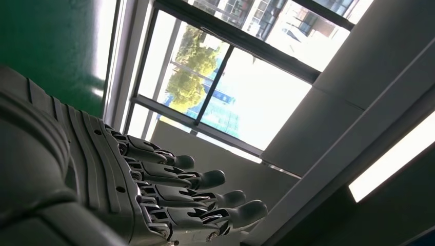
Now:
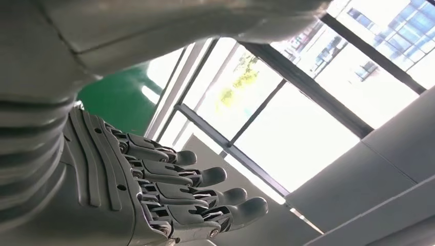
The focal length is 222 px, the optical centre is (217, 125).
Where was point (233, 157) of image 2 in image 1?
[204, 133]
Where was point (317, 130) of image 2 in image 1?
[273, 86]
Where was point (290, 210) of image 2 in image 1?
[269, 166]
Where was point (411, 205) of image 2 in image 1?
[364, 129]
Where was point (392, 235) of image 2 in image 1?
[355, 160]
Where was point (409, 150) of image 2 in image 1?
[353, 83]
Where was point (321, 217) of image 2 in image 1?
[296, 164]
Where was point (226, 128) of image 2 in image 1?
[189, 108]
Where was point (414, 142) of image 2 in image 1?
[355, 75]
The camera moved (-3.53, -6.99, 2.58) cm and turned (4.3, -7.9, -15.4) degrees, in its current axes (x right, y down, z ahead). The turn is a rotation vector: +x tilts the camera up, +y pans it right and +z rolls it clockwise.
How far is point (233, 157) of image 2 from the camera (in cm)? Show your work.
Same point in image 1: (204, 133)
Lens distortion: small
With the camera's turn undone = (204, 133) rotated by (-4.3, 7.9, 15.4) degrees = (230, 150)
Parallax in y = 150 - 157 = -7 px, too small to triangulate
Depth by eye: about 249.8 cm
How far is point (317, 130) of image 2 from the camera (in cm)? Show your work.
Same point in image 1: (273, 86)
Lens distortion: small
With the camera's turn undone = (273, 86) rotated by (-4.3, 7.9, 15.4) degrees = (313, 122)
Parallax in y = 122 - 130 = -8 px, too small to triangulate
Depth by eye: about 222.4 cm
